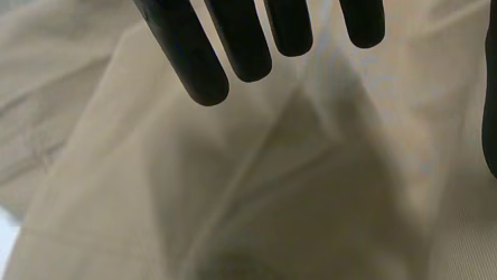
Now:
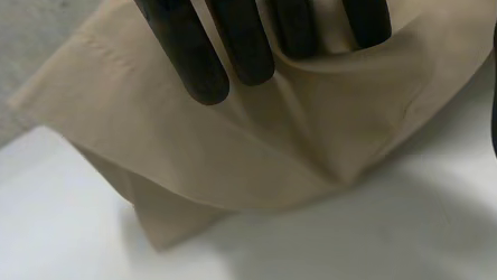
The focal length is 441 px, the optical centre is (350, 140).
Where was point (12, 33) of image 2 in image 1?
out of view
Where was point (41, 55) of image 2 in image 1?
out of view
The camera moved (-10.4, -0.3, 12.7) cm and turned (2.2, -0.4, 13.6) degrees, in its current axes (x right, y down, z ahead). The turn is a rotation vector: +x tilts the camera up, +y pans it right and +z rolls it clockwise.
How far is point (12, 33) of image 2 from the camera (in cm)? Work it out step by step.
Same point in image 1: out of view, so can't triangulate
Depth ≈ 49.8 cm
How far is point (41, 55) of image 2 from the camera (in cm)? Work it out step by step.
Same point in image 1: out of view, so can't triangulate
Depth ≈ 51.9 cm
